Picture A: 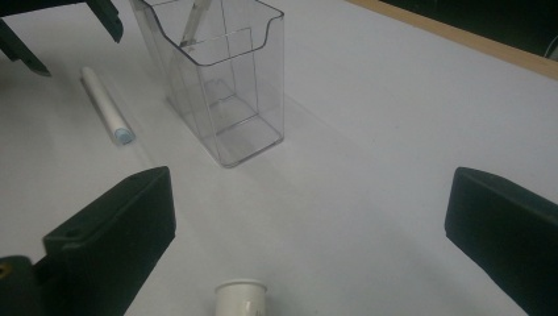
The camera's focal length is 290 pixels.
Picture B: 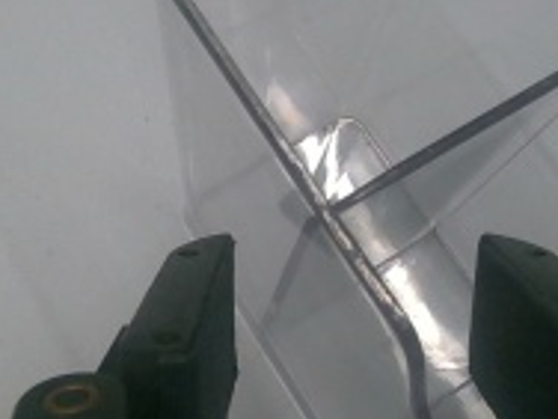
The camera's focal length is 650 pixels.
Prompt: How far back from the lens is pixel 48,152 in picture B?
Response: ~7.0 inches

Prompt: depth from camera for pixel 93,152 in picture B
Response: ~7.1 inches

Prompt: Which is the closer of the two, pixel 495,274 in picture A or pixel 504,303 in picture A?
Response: pixel 495,274 in picture A

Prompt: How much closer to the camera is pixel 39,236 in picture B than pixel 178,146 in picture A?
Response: 2.7 inches

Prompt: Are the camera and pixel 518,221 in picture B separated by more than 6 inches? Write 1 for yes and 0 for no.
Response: 1

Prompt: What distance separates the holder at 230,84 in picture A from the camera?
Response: ~6.9 inches

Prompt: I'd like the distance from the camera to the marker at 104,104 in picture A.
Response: ~10.5 inches

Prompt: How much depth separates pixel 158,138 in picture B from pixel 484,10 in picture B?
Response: ~1.2 inches

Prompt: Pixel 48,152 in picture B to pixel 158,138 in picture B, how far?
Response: ~1.2 inches

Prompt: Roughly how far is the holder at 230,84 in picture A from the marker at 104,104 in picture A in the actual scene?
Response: ~6.4 inches

